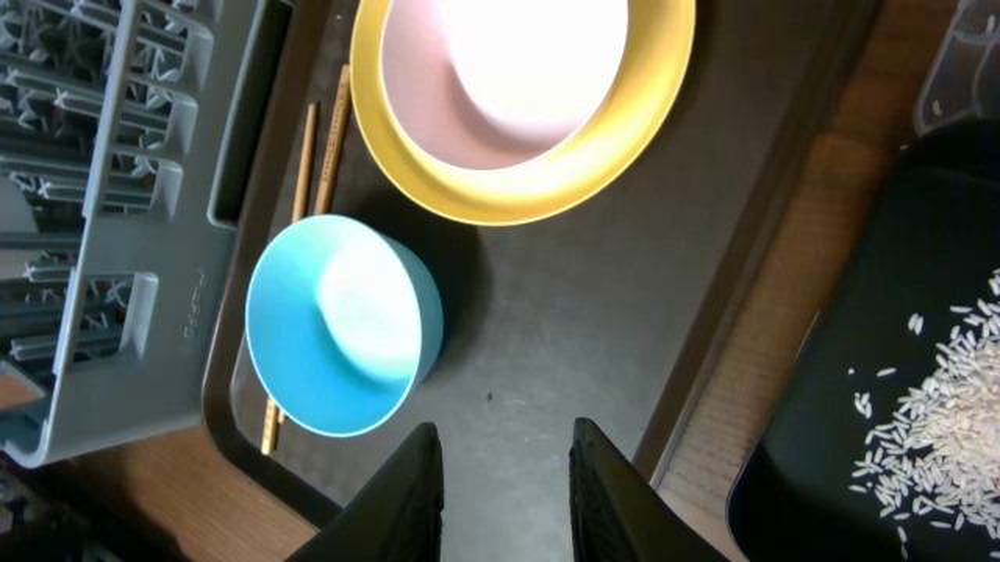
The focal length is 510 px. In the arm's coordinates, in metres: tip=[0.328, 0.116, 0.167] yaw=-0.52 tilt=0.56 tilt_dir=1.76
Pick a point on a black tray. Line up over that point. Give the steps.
Black tray: at (925, 263)
Going straight down, the gripper lands at: (627, 343)
Gap right in the picture ≈ 0.122 m
Gap up in the picture ≈ 0.041 m
Picture right, in the arm's axes = (cos(yaw), sin(yaw)) = (cos(-0.52), sin(-0.52)) = (0.868, -0.497)
Picture up, in the arm's axes = (-sin(yaw), cos(yaw)) = (0.497, 0.868)
Move = gap right × picture right + gap up × picture up = 0.122 × (0.868, -0.497) + 0.041 × (0.497, 0.868) = (0.126, -0.025) m
New position = tip + move = (0.328, 0.116) + (0.126, -0.025) = (0.454, 0.091) m
Distance to move = √(0.126² + (-0.025)²) = 0.128 m
Already lined up (within 0.02 m)? 0.128 ≥ 0.02, so no
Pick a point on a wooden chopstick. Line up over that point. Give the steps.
Wooden chopstick: at (341, 103)
Going straight down, the gripper lands at: (627, 343)
Gap right in the picture ≈ -0.172 m
Gap up in the picture ≈ 0.139 m
Picture right, in the arm's axes = (cos(yaw), sin(yaw)) = (cos(-0.52), sin(-0.52)) = (0.868, -0.497)
Picture up, in the arm's axes = (-sin(yaw), cos(yaw)) = (0.497, 0.868)
Move = gap right × picture right + gap up × picture up = -0.172 × (0.868, -0.497) + 0.139 × (0.497, 0.868) = (-0.080, 0.206) m
New position = tip + move = (0.328, 0.116) + (-0.080, 0.206) = (0.248, 0.322) m
Distance to move = √((-0.080)² + 0.206²) = 0.221 m
Already lined up (within 0.02 m)? 0.221 ≥ 0.02, so no
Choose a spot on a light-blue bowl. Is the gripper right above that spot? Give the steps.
Light-blue bowl: at (346, 314)
Going straight down, the gripper lands at: (627, 343)
Gap right in the picture ≈ -0.174 m
Gap up in the picture ≈ 0.008 m
Picture right, in the arm's axes = (cos(yaw), sin(yaw)) = (cos(-0.52), sin(-0.52)) = (0.868, -0.497)
Picture up, in the arm's axes = (-sin(yaw), cos(yaw)) = (0.497, 0.868)
Move = gap right × picture right + gap up × picture up = -0.174 × (0.868, -0.497) + 0.008 × (0.497, 0.868) = (-0.147, 0.093) m
New position = tip + move = (0.328, 0.116) + (-0.147, 0.093) = (0.181, 0.209) m
Distance to move = √((-0.147)² + 0.093²) = 0.174 m
Lined up (within 0.02 m)? 0.174 ≥ 0.02, so no
